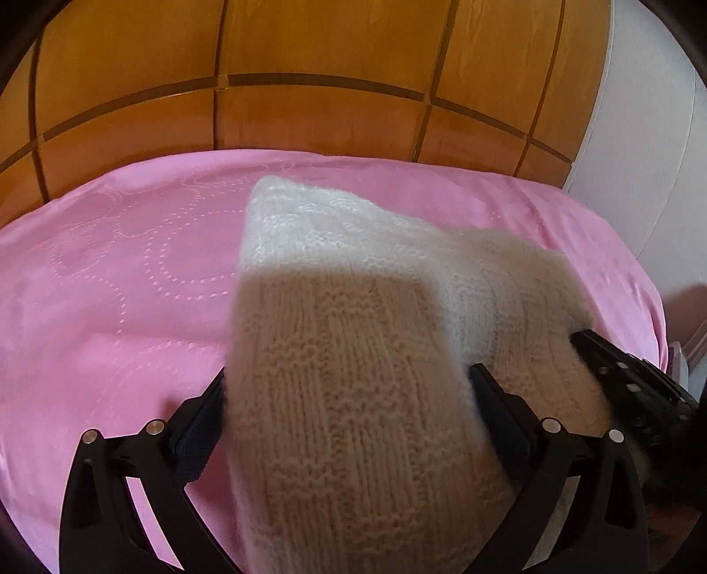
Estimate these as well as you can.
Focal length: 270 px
- Find the distance between pixel (x=183, y=208) and the camera.
- 222 mm
- What depth does the camera see pixel (x=420, y=153) at?
- 513 mm
- What is the distance between pixel (x=183, y=208) and pixel (x=291, y=92), measured point to point?
- 268 mm
